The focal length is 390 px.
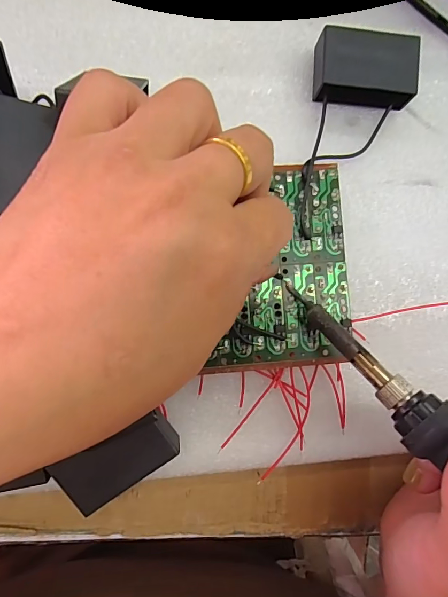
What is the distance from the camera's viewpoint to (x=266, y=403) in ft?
0.613

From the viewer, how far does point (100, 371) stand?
9.2 centimetres

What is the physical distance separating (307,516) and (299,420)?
0.055m

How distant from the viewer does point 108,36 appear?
7.52 inches

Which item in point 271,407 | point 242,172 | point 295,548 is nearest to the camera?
point 242,172

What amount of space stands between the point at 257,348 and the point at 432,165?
0.137m

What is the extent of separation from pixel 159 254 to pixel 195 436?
4.67 inches

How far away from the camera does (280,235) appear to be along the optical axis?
12.5 centimetres

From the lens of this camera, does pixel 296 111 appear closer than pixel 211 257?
No

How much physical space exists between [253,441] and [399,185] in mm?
151

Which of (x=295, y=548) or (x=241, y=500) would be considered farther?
(x=295, y=548)

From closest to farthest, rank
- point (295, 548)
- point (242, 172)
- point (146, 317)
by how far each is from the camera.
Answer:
point (146, 317) → point (242, 172) → point (295, 548)

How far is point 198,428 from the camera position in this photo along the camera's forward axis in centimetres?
18.6

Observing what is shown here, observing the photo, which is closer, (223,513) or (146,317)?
(146,317)

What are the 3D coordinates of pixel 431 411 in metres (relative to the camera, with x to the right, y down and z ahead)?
(0.073, 0.040, 0.136)

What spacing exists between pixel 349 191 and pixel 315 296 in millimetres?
61

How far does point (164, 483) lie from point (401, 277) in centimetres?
15.9

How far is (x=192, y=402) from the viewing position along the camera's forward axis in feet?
0.614

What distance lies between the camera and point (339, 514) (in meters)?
0.201

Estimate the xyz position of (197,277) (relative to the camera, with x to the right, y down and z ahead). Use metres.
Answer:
(-0.007, -0.005, 0.099)

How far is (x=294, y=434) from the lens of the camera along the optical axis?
0.187m

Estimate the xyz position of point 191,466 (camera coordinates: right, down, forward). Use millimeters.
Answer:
(-16, 80, 185)

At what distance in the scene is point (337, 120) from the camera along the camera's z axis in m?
0.201
